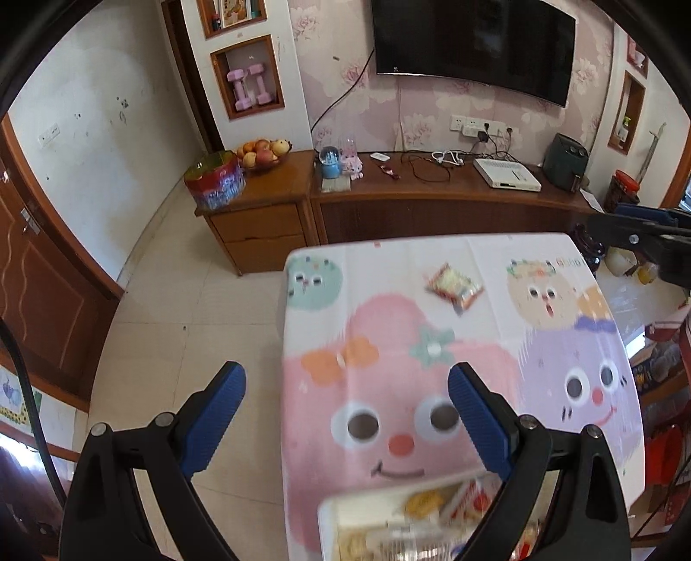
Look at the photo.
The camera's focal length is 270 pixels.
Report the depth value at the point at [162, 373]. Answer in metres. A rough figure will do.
1.06
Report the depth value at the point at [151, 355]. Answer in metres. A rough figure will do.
1.12
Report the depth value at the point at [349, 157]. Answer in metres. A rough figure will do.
1.15
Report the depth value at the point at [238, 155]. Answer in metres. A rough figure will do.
1.01
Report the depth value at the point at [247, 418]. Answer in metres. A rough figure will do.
0.93
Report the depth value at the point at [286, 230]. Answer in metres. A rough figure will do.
1.09
